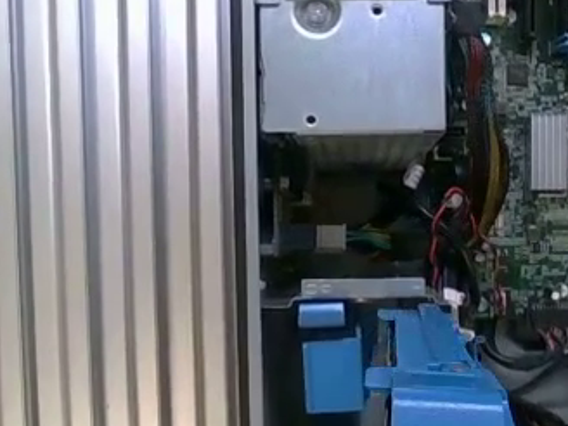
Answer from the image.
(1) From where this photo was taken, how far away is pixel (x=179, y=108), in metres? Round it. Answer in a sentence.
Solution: The distance from the camera to pixel (x=179, y=108) is 0.41 meters.
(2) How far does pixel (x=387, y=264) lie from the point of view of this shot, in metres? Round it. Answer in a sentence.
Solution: Seen from the camera, pixel (x=387, y=264) lies at a depth of 0.30 meters.
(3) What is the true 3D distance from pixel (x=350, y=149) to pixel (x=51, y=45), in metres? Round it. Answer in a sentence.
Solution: Pixel (x=350, y=149) and pixel (x=51, y=45) are 0.22 meters apart.
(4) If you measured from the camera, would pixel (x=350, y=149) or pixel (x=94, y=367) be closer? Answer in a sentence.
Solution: From the camera's viewpoint, the closer of pixel (x=350, y=149) and pixel (x=94, y=367) is pixel (x=350, y=149).
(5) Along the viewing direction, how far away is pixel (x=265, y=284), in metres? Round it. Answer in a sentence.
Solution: In this image, the depth of pixel (x=265, y=284) is roughly 0.26 meters.
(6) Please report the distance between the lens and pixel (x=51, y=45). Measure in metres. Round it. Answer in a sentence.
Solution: Pixel (x=51, y=45) lies at roughly 0.42 meters from the camera.
